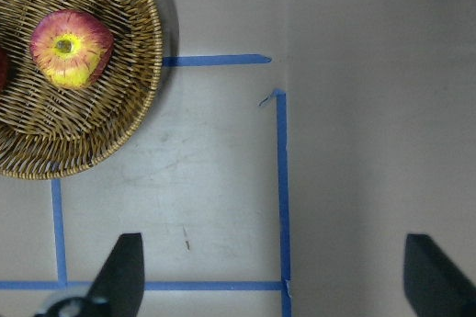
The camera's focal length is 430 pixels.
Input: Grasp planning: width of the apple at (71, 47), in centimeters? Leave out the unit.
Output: 6.7
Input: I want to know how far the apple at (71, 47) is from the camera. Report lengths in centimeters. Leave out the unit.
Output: 36.9
